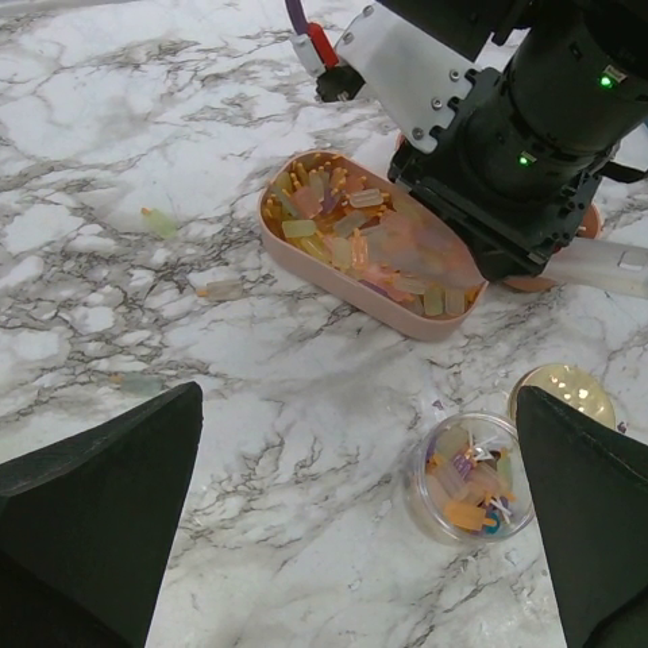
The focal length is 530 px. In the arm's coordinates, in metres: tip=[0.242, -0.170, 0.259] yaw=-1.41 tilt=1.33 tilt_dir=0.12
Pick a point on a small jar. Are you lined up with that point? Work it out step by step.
Small jar: at (463, 479)
Going straight down, the gripper lands at: (319, 509)
Error right in the picture ≈ 0.095 m
Error up in the picture ≈ 0.017 m
Picture right, in the arm's axes = (cos(yaw), sin(yaw)) = (cos(-1.41), sin(-1.41)) = (0.160, -0.987)
Picture up, in the arm's axes = (-sin(yaw), cos(yaw)) = (0.987, 0.160)
Move = error right × picture right + error up × picture up = 0.095 × (0.160, -0.987) + 0.017 × (0.987, 0.160) = (0.032, -0.091) m
Target = tip + move = (0.242, -0.170) + (0.032, -0.091) = (0.274, -0.261) m
Distance to move = √(0.032² + (-0.091)²) = 0.096 m
Lined up (within 0.02 m)? 0.096 ≥ 0.02, so no
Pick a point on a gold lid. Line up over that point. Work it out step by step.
Gold lid: at (569, 384)
Going straight down, the gripper lands at: (319, 509)
Error right in the picture ≈ 0.193 m
Error up in the picture ≈ 0.097 m
Picture right, in the arm's axes = (cos(yaw), sin(yaw)) = (cos(-1.41), sin(-1.41)) = (0.160, -0.987)
Picture up, in the arm's axes = (-sin(yaw), cos(yaw)) = (0.987, 0.160)
Move = error right × picture right + error up × picture up = 0.193 × (0.160, -0.987) + 0.097 × (0.987, 0.160) = (0.127, -0.175) m
Target = tip + move = (0.242, -0.170) + (0.127, -0.175) = (0.369, -0.345) m
Distance to move = √(0.127² + (-0.175)²) = 0.216 m
Already lined up (within 0.02 m)? 0.216 ≥ 0.02, so no
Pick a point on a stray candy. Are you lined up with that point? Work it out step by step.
Stray candy: at (159, 223)
Going straight down, the gripper lands at: (319, 509)
Error right in the picture ≈ -0.144 m
Error up in the picture ≈ 0.225 m
Picture right, in the arm's axes = (cos(yaw), sin(yaw)) = (cos(-1.41), sin(-1.41)) = (0.160, -0.987)
Picture up, in the arm's axes = (-sin(yaw), cos(yaw)) = (0.987, 0.160)
Move = error right × picture right + error up × picture up = -0.144 × (0.160, -0.987) + 0.225 × (0.987, 0.160) = (0.199, 0.178) m
Target = tip + move = (0.242, -0.170) + (0.199, 0.178) = (0.441, 0.008) m
Distance to move = √(0.199² + 0.178²) = 0.267 m
Lined up (within 0.02 m)? 0.267 ≥ 0.02, so no
